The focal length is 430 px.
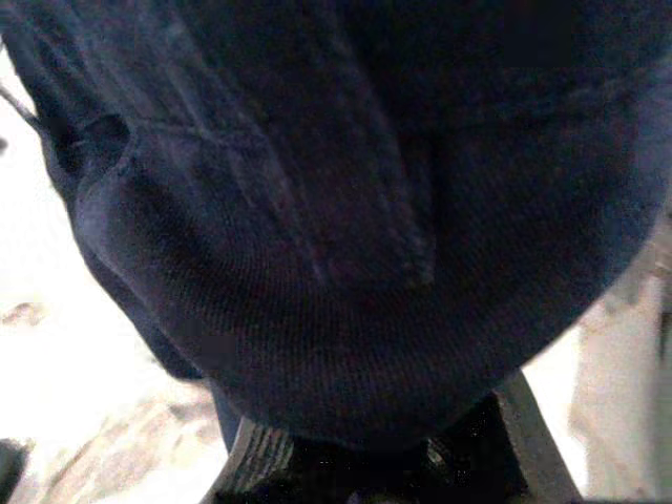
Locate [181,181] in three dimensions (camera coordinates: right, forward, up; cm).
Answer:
(-2.3, 6.3, 1.0)

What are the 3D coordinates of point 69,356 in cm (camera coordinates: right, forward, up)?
(-42.4, 67.4, -17.5)

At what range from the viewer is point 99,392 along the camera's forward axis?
655mm

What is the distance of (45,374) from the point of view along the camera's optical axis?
658 mm

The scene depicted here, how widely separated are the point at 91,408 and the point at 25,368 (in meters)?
0.13

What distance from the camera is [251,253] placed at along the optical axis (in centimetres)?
6.0

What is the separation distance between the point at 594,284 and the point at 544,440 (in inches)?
0.98

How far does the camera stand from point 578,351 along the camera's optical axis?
2.709 feet

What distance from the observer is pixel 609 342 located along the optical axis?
843mm

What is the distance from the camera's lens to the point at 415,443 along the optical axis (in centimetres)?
5.9

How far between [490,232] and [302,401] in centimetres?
3.3

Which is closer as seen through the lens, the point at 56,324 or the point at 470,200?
the point at 470,200

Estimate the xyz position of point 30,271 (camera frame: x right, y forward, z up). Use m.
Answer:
(-0.525, 0.730, -0.043)

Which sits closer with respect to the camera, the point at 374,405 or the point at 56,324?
the point at 374,405

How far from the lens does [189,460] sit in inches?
24.75

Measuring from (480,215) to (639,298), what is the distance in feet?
3.44

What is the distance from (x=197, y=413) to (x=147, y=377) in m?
0.10

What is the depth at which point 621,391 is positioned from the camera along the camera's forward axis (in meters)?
0.81

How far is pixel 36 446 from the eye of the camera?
0.61 m

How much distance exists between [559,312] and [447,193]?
0.02 meters

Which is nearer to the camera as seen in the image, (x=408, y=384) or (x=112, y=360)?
(x=408, y=384)
